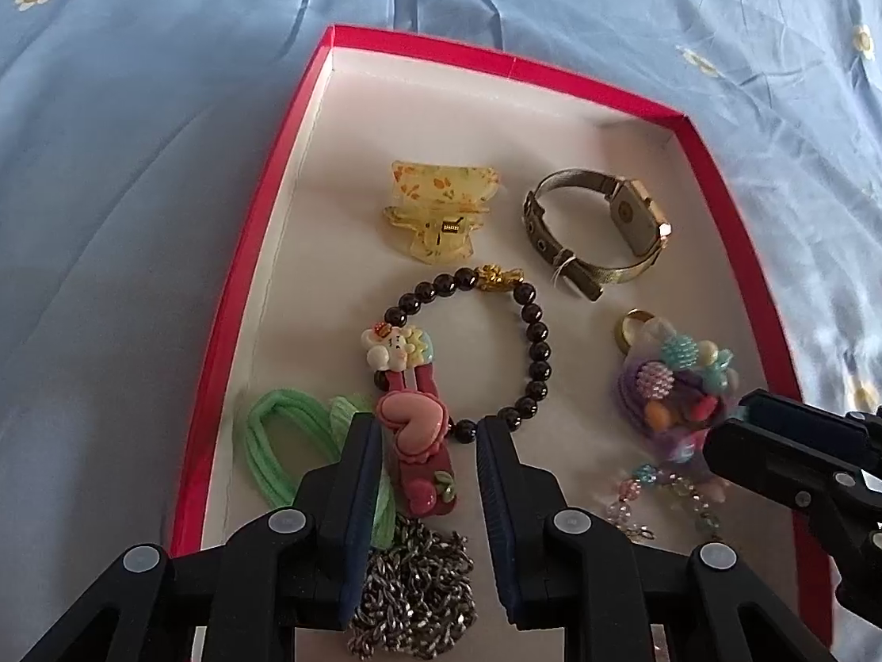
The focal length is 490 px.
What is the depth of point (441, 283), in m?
0.172
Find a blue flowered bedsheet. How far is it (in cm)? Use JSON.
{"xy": [78, 1], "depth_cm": 25.3}
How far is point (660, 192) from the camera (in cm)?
23.5
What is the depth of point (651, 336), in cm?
16.8
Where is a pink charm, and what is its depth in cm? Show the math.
Position in the image: (417, 419)
Edge pixels: (399, 391), (434, 452)
Size in the image = √((434 - 399)² + (452 - 391)²) = 70 px
Real size ≈ 2.0 cm
Distance from the camera = focal length × real size / size in the image = 490 × 2.0 / 70 = 14.0 cm
